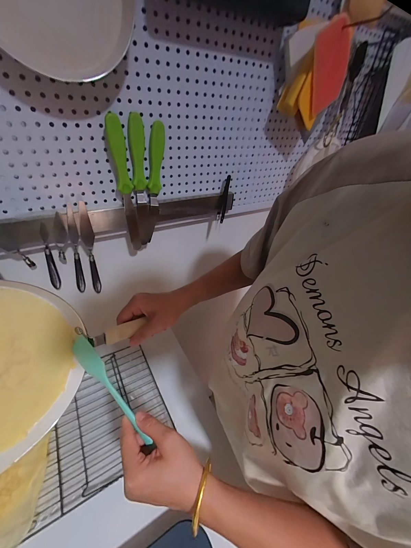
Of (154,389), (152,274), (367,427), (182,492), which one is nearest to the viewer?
(367,427)

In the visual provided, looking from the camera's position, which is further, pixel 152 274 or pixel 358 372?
pixel 152 274

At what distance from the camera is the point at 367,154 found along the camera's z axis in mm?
199

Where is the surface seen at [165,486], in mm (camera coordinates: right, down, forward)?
(-41, 221, 232)

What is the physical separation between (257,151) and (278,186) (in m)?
0.129

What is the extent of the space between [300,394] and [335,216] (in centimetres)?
17.2

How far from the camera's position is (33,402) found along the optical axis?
11.07 inches

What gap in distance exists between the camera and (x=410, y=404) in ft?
0.505

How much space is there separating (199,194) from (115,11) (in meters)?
0.280

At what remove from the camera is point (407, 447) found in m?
0.154

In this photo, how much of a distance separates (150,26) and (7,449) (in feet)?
1.906

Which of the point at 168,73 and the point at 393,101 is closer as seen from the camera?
the point at 168,73

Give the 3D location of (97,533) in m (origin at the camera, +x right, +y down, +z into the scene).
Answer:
(-0.163, 0.393, 0.338)

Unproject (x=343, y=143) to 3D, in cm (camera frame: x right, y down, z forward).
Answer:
(38.3, -36.3, 61.8)

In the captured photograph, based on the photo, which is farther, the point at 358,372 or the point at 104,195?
the point at 104,195

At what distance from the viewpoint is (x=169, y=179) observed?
17.43 inches

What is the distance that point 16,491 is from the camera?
35.6 centimetres

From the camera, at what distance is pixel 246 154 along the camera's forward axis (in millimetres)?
491

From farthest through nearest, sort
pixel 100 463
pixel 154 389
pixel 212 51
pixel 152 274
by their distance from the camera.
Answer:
1. pixel 152 274
2. pixel 154 389
3. pixel 100 463
4. pixel 212 51

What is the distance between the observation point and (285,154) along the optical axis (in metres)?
0.549

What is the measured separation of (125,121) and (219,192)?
0.752 ft

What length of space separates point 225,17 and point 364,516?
24.45 inches

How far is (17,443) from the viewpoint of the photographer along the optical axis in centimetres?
26.8
